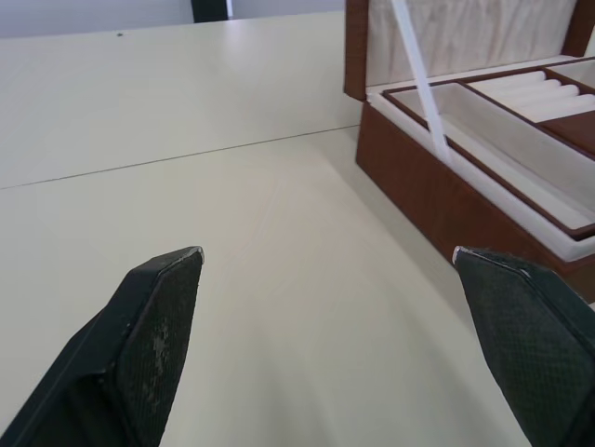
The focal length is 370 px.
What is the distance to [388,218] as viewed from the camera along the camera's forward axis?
24.7 cm

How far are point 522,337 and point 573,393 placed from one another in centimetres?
1.3

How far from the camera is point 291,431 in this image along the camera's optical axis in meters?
0.146

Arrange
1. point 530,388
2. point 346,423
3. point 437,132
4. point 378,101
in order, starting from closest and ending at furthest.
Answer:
point 530,388
point 346,423
point 437,132
point 378,101

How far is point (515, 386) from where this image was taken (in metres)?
0.074

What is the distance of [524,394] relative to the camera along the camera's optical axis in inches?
2.79

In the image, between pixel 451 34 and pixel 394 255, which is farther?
pixel 451 34

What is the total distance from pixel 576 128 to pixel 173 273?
250 millimetres

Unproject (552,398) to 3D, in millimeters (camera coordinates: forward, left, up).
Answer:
(64, -45, -31)

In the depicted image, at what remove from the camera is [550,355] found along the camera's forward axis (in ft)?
0.209

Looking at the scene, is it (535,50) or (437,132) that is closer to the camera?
(437,132)

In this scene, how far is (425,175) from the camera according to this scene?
0.217m

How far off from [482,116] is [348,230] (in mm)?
119

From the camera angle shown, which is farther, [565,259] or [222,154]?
[222,154]

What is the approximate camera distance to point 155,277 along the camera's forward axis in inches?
2.82

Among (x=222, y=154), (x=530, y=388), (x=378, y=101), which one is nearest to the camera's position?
(x=530, y=388)

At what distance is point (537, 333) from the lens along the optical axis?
6.7 cm

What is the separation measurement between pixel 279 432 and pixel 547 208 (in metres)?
0.165

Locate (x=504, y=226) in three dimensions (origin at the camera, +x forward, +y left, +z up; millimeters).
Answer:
(171, -96, -2)

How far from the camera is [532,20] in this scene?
11.85 inches

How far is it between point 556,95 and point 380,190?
14.1 cm

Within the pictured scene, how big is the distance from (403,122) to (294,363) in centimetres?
15.5

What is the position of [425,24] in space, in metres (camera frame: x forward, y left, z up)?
(0.267, -0.093, 0.144)
